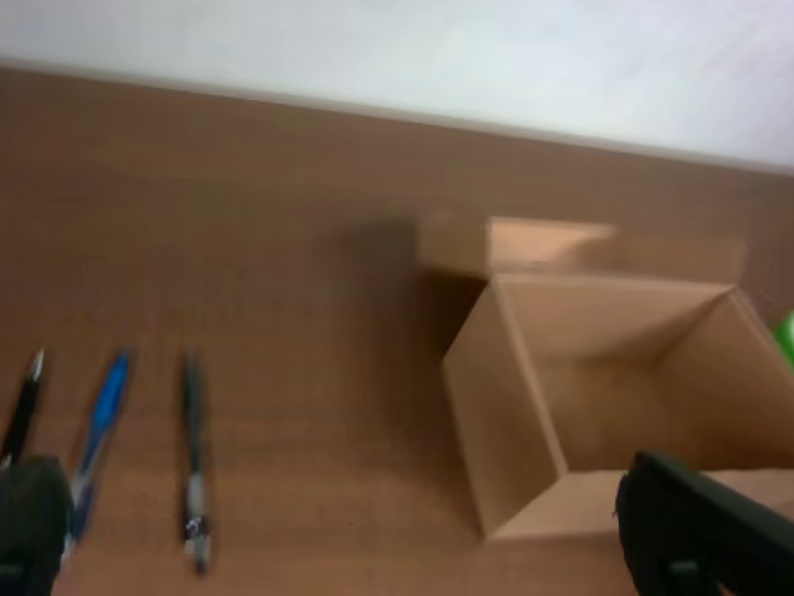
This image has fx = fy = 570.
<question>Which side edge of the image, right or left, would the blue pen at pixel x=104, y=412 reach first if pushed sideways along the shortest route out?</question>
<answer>left</answer>
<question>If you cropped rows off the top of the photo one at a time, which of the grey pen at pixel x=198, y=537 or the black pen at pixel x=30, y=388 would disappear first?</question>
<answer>the black pen</answer>
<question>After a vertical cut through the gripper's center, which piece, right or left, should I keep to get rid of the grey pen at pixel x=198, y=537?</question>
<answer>right</answer>
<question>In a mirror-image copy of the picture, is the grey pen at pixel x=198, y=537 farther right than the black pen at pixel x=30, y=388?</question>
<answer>no</answer>
